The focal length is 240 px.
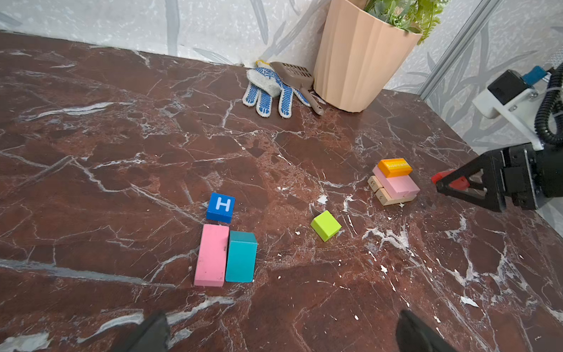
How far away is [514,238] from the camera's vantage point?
0.46 metres

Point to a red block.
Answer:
[458,183]

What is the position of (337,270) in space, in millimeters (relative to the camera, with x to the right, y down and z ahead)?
(71, 113, 300)

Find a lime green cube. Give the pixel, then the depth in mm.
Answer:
(325, 225), 320 mm

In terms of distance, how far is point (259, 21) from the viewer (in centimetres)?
55.9

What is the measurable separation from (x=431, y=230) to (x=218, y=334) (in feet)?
1.21

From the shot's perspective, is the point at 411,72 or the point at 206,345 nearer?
the point at 206,345

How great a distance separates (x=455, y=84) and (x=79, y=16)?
99.2 centimetres

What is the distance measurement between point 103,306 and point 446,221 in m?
0.51

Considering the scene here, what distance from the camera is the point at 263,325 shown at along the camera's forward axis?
0.772ft

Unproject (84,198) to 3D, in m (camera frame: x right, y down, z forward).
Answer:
(-0.219, 0.024, 0.265)

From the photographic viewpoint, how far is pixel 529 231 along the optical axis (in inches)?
19.33

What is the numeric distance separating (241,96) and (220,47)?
6.28 inches

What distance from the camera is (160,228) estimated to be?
0.27 metres

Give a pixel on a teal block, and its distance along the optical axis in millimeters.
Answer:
[242, 257], 256 millimeters

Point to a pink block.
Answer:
[211, 255]

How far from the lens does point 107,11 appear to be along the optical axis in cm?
46.5

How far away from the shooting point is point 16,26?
43.8 cm

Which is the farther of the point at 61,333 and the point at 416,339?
the point at 61,333

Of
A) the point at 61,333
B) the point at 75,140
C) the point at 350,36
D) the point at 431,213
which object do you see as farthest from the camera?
the point at 350,36

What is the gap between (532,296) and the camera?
372 mm
